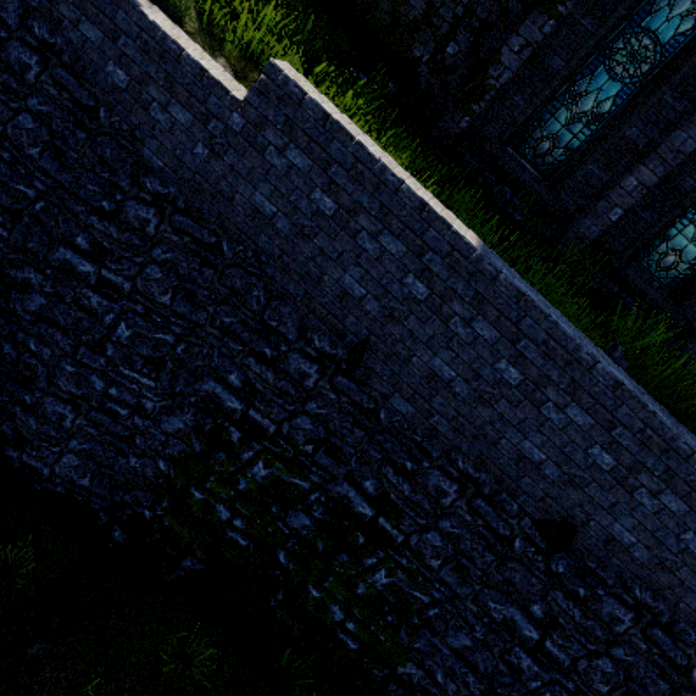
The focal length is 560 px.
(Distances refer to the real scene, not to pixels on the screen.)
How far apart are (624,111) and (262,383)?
24.5 ft

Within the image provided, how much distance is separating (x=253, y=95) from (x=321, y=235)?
1.82m

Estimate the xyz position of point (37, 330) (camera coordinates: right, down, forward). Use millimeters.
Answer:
(-4339, -271, 7855)

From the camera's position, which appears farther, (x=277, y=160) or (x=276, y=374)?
(x=276, y=374)

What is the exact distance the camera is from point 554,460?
7024mm

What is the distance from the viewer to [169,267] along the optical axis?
7335 millimetres

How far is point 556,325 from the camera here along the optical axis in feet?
20.9

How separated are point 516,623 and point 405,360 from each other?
12.6ft

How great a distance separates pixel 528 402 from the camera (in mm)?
6830

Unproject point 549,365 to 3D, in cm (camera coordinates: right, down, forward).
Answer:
(235, 18, 658)

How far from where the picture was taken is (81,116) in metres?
6.92

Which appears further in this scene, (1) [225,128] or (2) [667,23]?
(2) [667,23]

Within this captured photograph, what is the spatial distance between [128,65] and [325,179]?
2843 millimetres

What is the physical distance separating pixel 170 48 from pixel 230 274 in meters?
2.80

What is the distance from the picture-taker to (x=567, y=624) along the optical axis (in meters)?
7.68

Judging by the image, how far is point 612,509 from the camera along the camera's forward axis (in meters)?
7.06

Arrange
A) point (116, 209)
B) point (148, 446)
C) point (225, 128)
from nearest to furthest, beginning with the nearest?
point (225, 128) → point (116, 209) → point (148, 446)

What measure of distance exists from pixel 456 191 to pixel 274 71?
3868mm

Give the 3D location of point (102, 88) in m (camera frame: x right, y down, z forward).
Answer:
(-3.10, -3.29, 6.81)

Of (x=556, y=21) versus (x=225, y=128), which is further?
(x=556, y=21)

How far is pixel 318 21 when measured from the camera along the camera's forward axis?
9.65 m

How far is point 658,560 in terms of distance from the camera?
7.15 meters

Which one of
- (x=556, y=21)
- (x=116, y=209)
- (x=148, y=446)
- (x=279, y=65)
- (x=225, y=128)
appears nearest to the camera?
(x=279, y=65)
